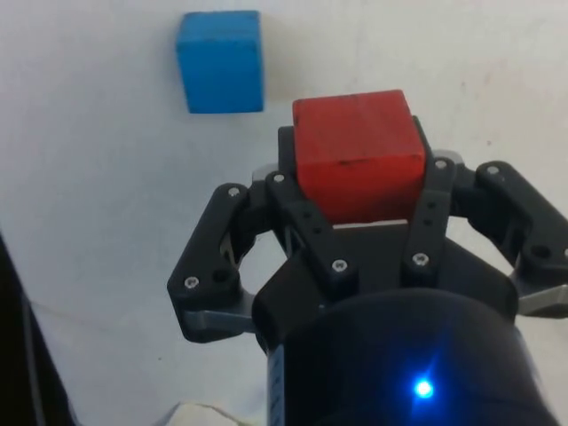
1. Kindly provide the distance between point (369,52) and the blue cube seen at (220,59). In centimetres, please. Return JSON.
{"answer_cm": 11.2}
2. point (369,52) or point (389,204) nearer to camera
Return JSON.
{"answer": "point (389,204)"}
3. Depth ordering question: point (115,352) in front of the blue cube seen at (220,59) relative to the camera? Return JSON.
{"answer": false}
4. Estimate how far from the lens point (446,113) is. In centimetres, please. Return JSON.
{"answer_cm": 41.2}
